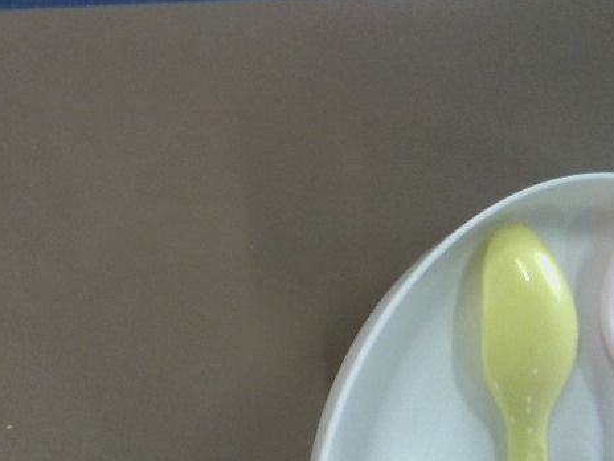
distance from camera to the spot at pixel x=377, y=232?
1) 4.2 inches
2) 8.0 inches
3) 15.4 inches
2
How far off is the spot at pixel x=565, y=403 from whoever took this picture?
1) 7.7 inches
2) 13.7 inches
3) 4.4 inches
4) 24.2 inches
1
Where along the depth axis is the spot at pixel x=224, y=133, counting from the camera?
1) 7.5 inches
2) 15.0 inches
1
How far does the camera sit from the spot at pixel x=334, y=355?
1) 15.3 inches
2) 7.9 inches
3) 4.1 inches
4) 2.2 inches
2
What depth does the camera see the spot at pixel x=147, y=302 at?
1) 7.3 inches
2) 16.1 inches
1
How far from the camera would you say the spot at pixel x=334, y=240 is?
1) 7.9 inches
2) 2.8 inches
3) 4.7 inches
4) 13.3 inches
1
